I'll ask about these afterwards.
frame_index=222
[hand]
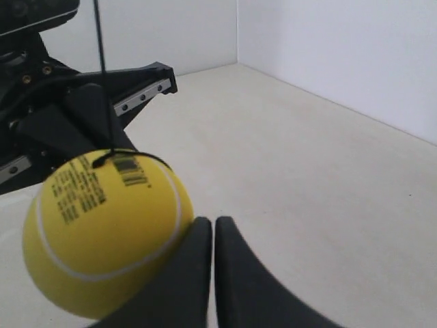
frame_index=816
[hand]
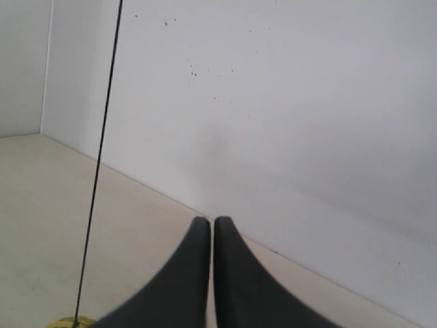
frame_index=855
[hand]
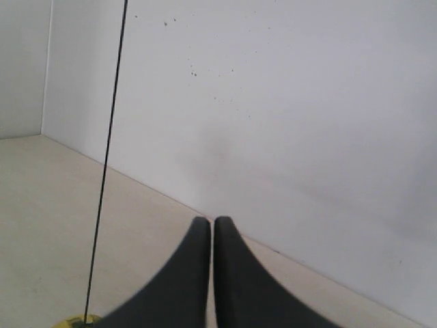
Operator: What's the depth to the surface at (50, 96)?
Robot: About 103.5 cm.
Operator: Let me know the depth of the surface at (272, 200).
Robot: About 70.8 cm.
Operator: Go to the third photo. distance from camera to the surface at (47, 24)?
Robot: About 96.1 cm.
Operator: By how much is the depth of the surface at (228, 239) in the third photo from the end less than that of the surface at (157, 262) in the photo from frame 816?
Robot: 50.6 cm.
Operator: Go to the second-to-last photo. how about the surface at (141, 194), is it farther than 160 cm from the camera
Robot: No.
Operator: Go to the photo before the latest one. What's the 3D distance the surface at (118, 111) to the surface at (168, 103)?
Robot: About 17.2 cm.
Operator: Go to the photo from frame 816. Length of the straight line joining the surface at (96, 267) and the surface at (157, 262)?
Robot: About 10.2 cm.
